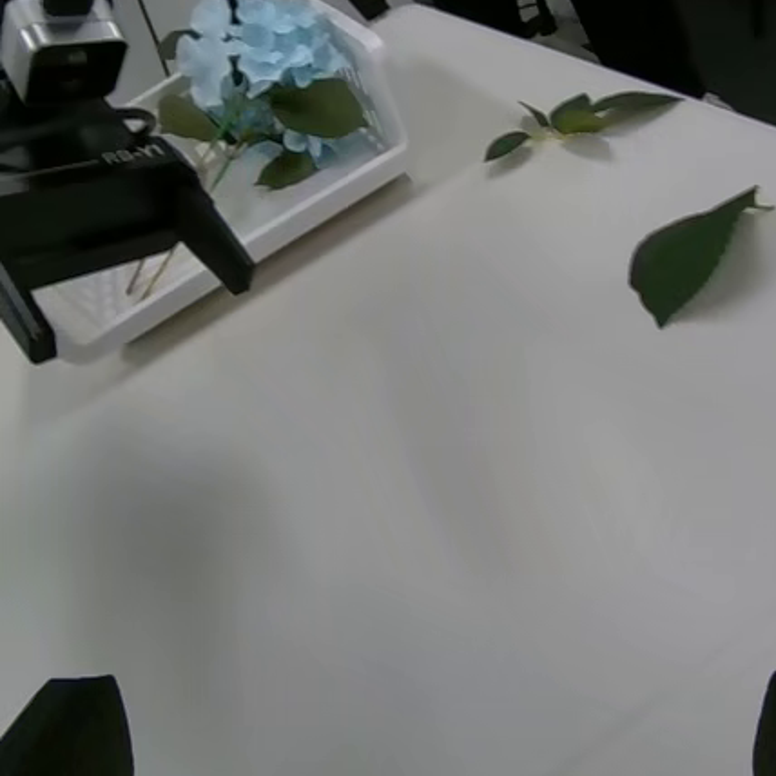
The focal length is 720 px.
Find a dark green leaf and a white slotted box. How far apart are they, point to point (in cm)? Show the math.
Dark green leaf: at (334, 107), depth ≈ 63.9 cm
White slotted box: at (91, 316), depth ≈ 64.9 cm
Difference in the image plane ≈ 29.2 cm
Depth difference = 64.9 − 63.9 = 1.0 cm
Distance = √(difference in the image plane² + depth difference²) = √(29.2² + 1.0²) = 29.2 cm
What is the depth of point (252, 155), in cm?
75.6
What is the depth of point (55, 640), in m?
0.433
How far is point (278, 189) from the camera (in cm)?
70.2
